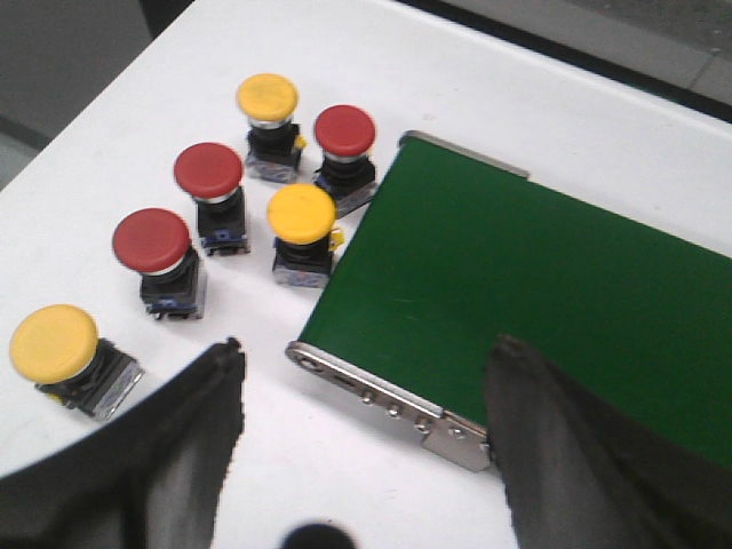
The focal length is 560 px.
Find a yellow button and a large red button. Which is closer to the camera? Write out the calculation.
Yellow button: pixel (54, 342), depth ≈ 26.0 cm
Large red button: pixel (207, 170), depth ≈ 31.4 cm
Compare the depths: 26.0 < 31.4
Answer: yellow button
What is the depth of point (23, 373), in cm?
25.3
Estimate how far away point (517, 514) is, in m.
0.103
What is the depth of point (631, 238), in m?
0.319
